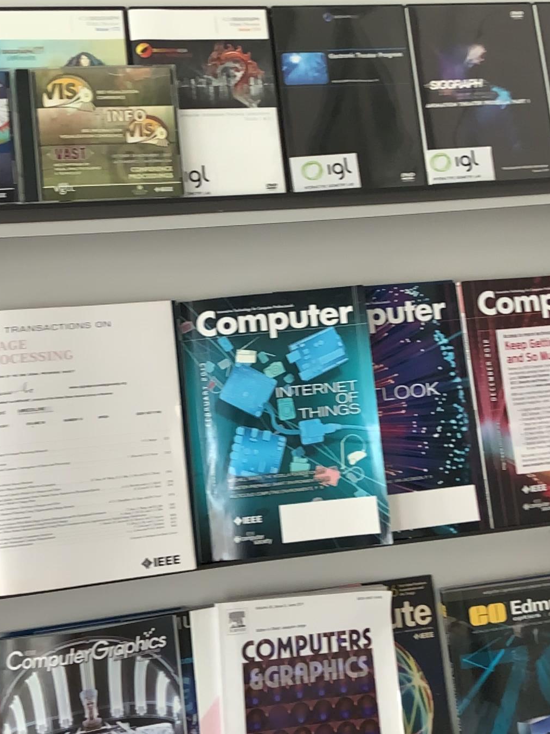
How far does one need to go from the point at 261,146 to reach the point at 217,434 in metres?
0.30

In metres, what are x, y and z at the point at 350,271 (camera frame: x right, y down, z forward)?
(0.09, -0.11, 0.97)

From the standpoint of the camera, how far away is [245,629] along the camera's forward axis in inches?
40.1

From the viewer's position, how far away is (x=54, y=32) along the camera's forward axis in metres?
0.78

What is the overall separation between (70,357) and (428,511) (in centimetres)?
41

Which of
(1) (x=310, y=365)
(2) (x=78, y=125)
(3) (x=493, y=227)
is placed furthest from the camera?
(3) (x=493, y=227)

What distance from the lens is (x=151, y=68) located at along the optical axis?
31.0 inches

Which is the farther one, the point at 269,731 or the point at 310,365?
the point at 269,731

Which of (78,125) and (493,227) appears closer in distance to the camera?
(78,125)

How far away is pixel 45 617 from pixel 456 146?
2.25 feet

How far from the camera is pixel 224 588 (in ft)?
3.36

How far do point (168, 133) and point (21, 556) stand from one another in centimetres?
43

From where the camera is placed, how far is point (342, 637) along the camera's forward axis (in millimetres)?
1042

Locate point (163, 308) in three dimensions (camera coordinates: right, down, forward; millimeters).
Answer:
(-117, -62, 909)

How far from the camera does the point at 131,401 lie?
88 centimetres

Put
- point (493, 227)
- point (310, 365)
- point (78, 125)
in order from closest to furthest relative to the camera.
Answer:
point (78, 125) → point (310, 365) → point (493, 227)

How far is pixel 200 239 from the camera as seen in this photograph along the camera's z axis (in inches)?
37.4

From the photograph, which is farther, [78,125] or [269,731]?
[269,731]

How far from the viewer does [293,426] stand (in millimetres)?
914

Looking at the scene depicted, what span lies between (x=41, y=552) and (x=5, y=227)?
12.4 inches

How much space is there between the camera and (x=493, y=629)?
1085 mm

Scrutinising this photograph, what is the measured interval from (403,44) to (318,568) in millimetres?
609

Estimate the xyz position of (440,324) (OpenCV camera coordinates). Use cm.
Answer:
(18, -5, 97)
